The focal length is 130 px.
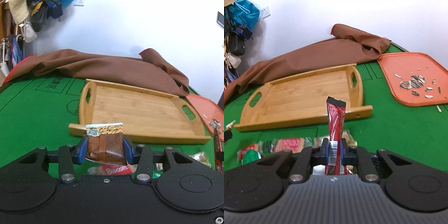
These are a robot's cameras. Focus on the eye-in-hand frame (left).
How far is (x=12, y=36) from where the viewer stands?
535 millimetres

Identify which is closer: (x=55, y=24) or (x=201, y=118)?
(x=201, y=118)

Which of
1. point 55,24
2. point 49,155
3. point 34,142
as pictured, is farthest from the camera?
point 55,24

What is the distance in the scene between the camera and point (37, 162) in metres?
0.068

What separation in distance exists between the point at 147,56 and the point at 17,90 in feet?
2.411

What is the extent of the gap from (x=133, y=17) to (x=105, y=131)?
0.991 metres

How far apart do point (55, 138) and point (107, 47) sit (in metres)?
0.891

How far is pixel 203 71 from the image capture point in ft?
3.303

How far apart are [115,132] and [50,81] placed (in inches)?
15.49

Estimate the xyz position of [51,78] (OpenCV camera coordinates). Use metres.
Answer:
(-0.239, -0.132, 0.461)

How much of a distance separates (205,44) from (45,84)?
4.376 ft

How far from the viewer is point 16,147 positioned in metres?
0.190

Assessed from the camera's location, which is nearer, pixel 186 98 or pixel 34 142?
pixel 34 142

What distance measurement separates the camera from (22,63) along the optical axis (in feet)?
1.209

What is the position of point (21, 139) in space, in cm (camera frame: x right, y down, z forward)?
(-18.2, 5.7, 20.9)

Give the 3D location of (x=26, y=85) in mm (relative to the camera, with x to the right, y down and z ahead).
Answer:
(-307, -94, 385)

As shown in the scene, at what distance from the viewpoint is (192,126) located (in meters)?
0.345

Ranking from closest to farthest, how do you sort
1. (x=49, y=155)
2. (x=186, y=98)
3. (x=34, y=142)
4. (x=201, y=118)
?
1. (x=49, y=155)
2. (x=34, y=142)
3. (x=201, y=118)
4. (x=186, y=98)

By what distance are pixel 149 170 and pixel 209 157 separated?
12.91 inches

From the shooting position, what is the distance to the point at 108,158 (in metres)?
0.137

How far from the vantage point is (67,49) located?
20.76 inches

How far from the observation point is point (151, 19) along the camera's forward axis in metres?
0.788

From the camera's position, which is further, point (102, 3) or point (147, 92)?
point (102, 3)
